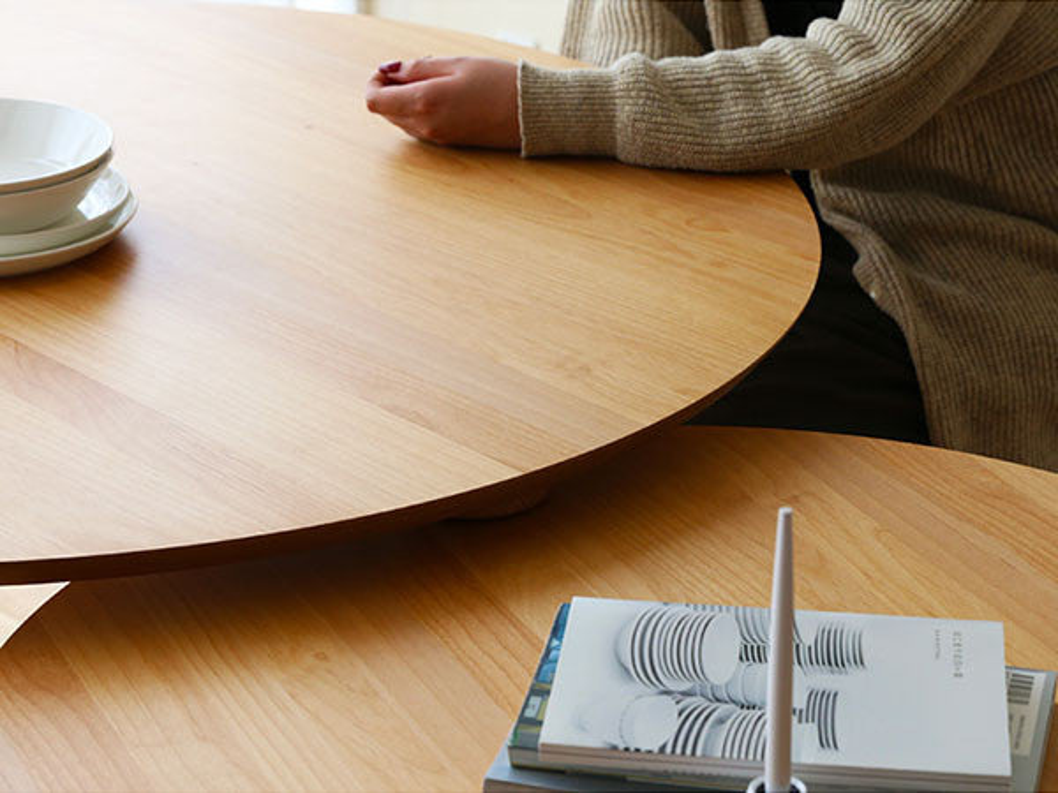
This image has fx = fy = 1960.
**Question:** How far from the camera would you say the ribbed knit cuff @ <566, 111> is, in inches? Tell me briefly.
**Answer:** In this image, the depth of the ribbed knit cuff @ <566, 111> is roughly 64.9in.

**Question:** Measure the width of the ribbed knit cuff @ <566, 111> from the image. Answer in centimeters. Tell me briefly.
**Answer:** The span of the ribbed knit cuff @ <566, 111> from edge to edge is 8.5cm.

